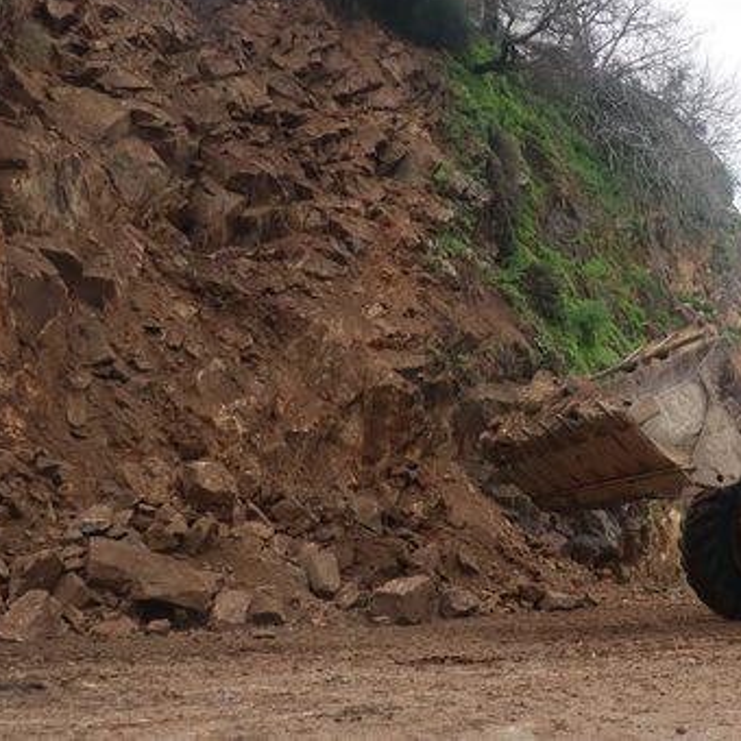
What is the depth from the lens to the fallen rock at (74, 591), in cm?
837.5
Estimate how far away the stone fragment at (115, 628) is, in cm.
824.2
